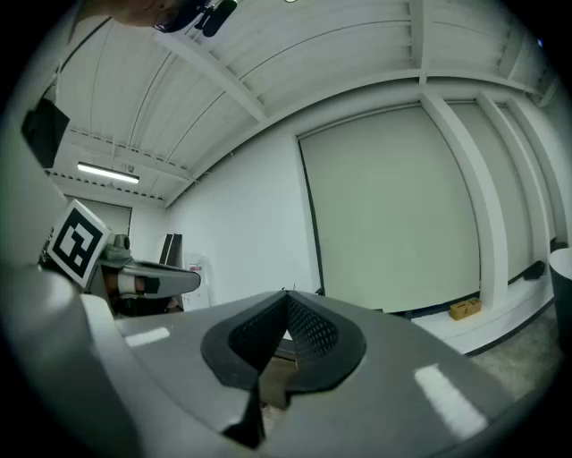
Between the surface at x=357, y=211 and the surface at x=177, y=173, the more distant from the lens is the surface at x=177, y=173.
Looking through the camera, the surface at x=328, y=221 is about 1.2 meters away.
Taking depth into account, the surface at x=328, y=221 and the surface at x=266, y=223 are 0.6 meters apart.
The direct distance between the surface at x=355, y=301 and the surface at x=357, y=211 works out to 0.8 meters.
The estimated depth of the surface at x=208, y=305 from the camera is 1.6 meters.
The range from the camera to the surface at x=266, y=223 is 1.3 meters.
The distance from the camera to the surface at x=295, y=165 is 1.2 meters.
